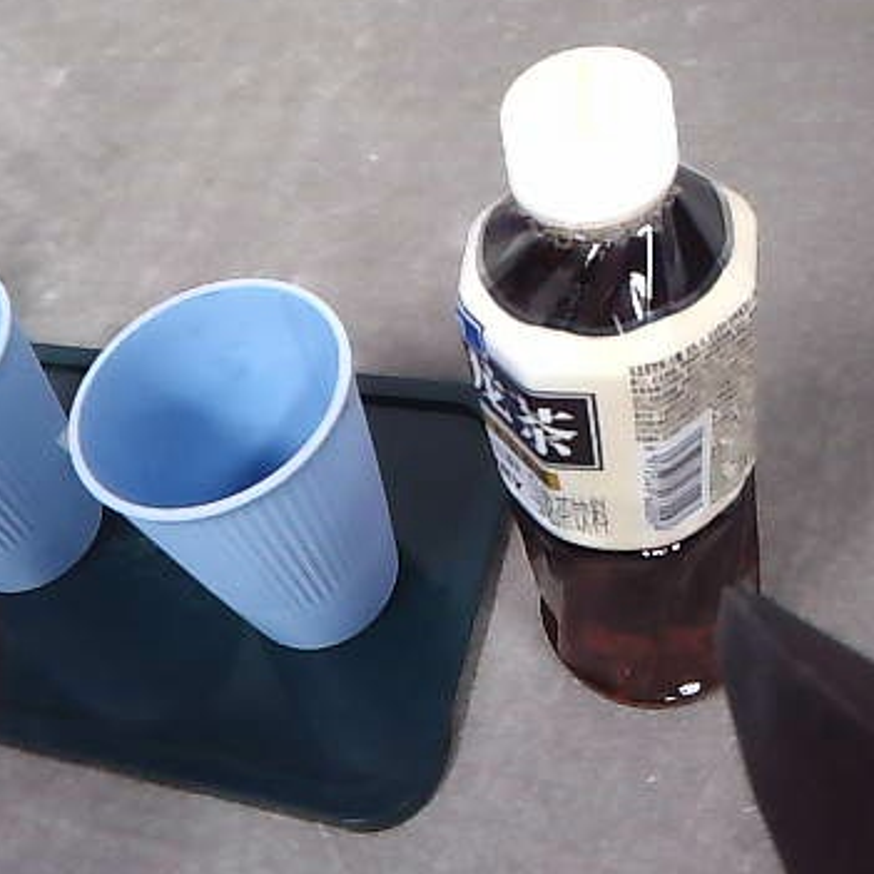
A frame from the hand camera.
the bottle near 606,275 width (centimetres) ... 5.8
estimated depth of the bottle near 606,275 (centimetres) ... 21.0
